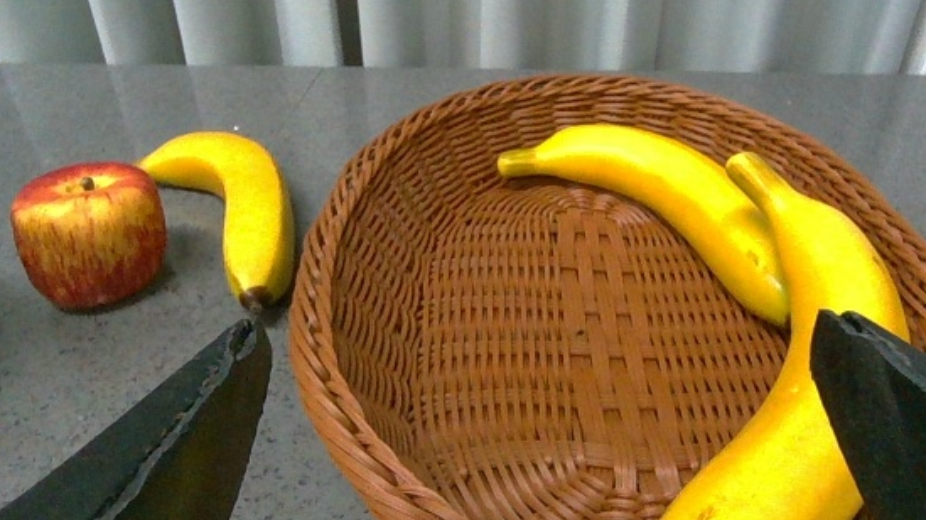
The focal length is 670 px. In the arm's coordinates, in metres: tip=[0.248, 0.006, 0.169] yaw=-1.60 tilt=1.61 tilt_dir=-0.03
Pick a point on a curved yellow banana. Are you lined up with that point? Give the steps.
Curved yellow banana: at (775, 497)
Spot straight below the gripper: below the image
Gap right in the image ≈ 0.078 m
Gap up in the image ≈ 0.048 m
Image right, in the arm's axes = (cos(yaw), sin(yaw)) = (cos(-1.60), sin(-1.60)) = (-0.029, -1.000)
Image up, in the arm's axes = (-sin(yaw), cos(yaw)) = (1.000, -0.029)
Move = gap right · image right + gap up · image up = 0.078 · (-0.029, -1.000) + 0.048 · (1.000, -0.029) = (0.046, -0.079) m
Target = tip + move = (0.248, 0.006) + (0.046, -0.079) = (0.294, -0.073) m
Length of the move = √(0.046² + (-0.079)²) = 0.091 m
Lined up (within 0.02 m)? 0.091 ≥ 0.02, so no
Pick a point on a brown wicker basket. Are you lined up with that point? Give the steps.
Brown wicker basket: at (523, 362)
Spot straight below the gripper: below the image
Gap right in the image ≈ 0.013 m
Gap up in the image ≈ 0.145 m
Image right, in the arm's axes = (cos(yaw), sin(yaw)) = (cos(-1.60), sin(-1.60)) = (-0.029, -1.000)
Image up, in the arm's axes = (-sin(yaw), cos(yaw)) = (1.000, -0.029)
Move = gap right · image right + gap up · image up = 0.013 · (-0.029, -1.000) + 0.145 · (1.000, -0.029) = (0.145, -0.017) m
Target = tip + move = (0.248, 0.006) + (0.145, -0.017) = (0.393, -0.011) m
Length of the move = √(0.145² + (-0.017)²) = 0.146 m
Lined up (within 0.02 m)? 0.146 ≥ 0.02, so no
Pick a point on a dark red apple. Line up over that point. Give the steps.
Dark red apple: at (88, 222)
Spot straight below the gripper: below the image
Gap right in the image ≈ -0.192 m
Gap up in the image ≈ 0.194 m
Image right, in the arm's axes = (cos(yaw), sin(yaw)) = (cos(-1.60), sin(-1.60)) = (-0.029, -1.000)
Image up, in the arm's axes = (-sin(yaw), cos(yaw)) = (1.000, -0.029)
Move = gap right · image right + gap up · image up = -0.192 · (-0.029, -1.000) + 0.194 · (1.000, -0.029) = (0.200, 0.186) m
Target = tip + move = (0.248, 0.006) + (0.200, 0.186) = (0.448, 0.192) m
Length of the move = √(0.200² + 0.186²) = 0.273 m
Lined up before moving (within 0.02 m)? 0.273 ≥ 0.02, so no
